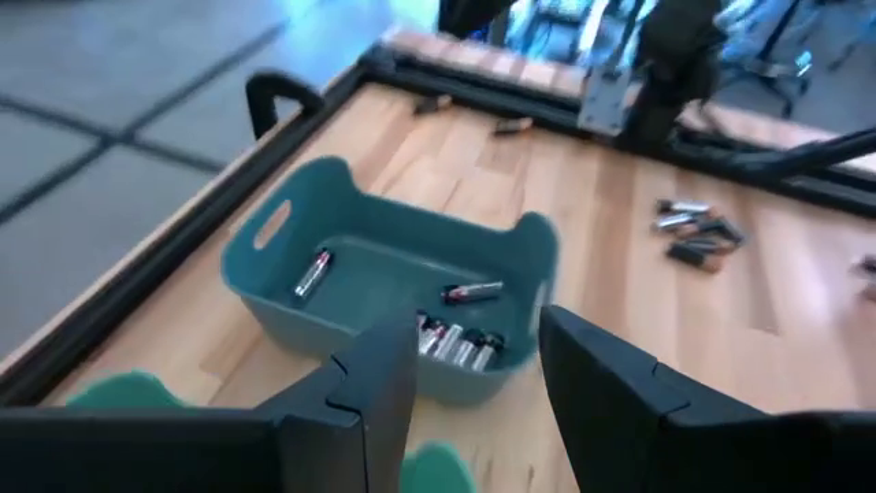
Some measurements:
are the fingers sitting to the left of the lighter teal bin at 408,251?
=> no
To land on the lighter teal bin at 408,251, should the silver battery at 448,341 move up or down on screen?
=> up
